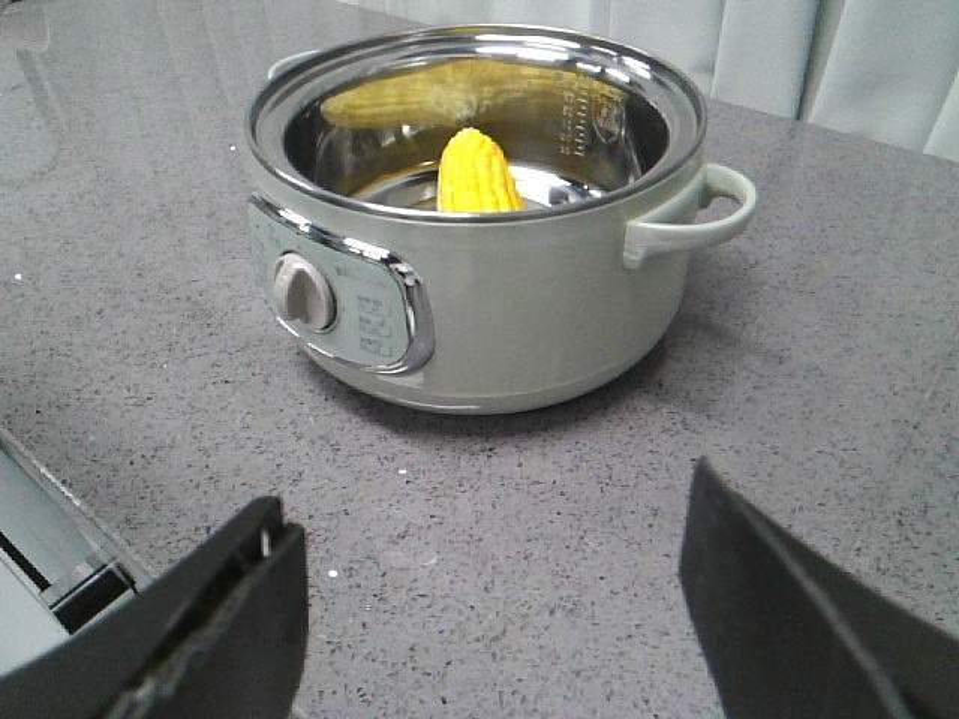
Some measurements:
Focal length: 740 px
**With the least rotation, the arm should get the knob off the edge of the image. Should the camera yaw right or left?**
right

**With the gripper at the image centre, which of its sides is more likely to bump the knob, left or right?**
left

